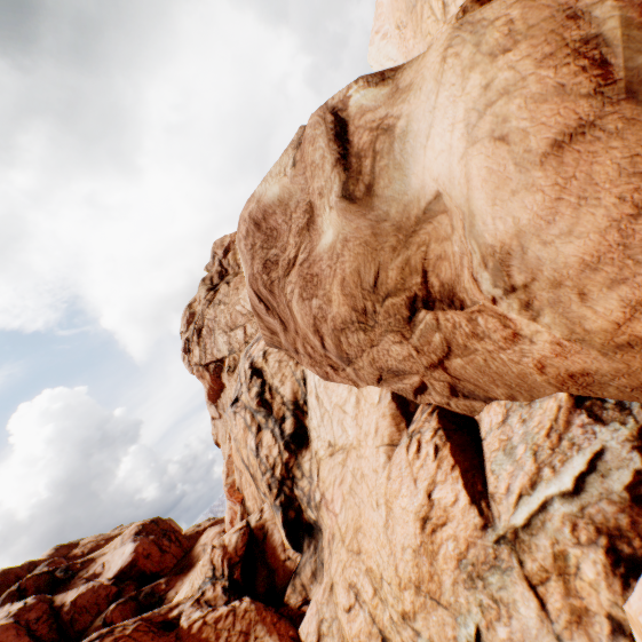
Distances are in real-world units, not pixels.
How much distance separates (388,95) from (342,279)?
13.9 ft

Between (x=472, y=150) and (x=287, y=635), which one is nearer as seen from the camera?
(x=472, y=150)

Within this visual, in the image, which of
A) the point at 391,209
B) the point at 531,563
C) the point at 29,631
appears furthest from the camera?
the point at 29,631

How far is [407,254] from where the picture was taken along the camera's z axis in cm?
793

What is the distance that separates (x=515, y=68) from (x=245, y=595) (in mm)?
15257

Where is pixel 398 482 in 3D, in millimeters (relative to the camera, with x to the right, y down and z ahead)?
(1796, 3751, 8463)

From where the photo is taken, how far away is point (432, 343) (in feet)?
26.0

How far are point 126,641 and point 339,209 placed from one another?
13350 mm

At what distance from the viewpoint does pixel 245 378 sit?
1686 centimetres

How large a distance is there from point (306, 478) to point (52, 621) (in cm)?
4654

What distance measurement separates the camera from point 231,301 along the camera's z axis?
3298 centimetres

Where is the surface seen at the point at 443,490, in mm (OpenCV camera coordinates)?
(2490, 3461, 7451)

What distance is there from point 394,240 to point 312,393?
7.60 meters

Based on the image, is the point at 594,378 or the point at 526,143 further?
the point at 594,378

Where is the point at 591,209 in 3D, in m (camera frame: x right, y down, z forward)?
(3.57, -1.47, 4.94)

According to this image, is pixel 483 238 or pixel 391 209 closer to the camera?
pixel 483 238

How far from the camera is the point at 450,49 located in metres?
6.09

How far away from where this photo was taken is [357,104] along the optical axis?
8660 mm

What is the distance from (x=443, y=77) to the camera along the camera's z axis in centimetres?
624

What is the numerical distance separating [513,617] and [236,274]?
118ft

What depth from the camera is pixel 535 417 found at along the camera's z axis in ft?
22.4

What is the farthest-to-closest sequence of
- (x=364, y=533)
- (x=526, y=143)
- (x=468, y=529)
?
1. (x=364, y=533)
2. (x=468, y=529)
3. (x=526, y=143)

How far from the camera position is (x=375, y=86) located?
27.5 ft
